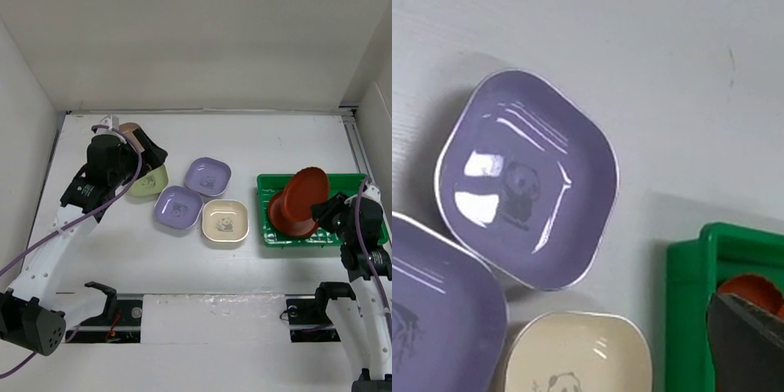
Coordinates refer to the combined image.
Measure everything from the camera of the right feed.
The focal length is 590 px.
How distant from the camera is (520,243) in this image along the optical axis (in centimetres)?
44.7

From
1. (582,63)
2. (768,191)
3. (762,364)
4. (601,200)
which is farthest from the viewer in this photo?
(768,191)

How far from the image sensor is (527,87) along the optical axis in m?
0.44

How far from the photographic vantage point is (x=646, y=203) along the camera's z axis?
1.780 feet

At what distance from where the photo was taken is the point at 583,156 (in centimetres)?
48.1

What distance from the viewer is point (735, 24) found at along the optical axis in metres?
0.67

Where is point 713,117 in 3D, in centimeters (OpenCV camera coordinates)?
(13.0, -8.0, 62.4)

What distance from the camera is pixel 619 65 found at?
0.54 metres

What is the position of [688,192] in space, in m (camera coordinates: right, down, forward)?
(0.097, -0.002, 0.582)

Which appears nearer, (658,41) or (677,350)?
(677,350)

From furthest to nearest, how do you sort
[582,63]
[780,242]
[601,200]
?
[780,242] → [582,63] → [601,200]

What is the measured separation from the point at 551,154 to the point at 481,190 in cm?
7.2

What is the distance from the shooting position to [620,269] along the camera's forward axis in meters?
0.51

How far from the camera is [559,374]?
0.45m

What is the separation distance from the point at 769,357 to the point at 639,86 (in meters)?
0.47

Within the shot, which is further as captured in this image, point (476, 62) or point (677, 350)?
point (677, 350)

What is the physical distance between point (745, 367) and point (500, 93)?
0.34 meters

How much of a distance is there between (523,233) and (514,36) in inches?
6.14

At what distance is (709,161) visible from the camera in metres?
0.61

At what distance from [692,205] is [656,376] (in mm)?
170

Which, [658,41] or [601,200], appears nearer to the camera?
[601,200]

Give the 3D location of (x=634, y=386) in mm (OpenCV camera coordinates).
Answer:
(38, 157, 476)

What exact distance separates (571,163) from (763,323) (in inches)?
14.60
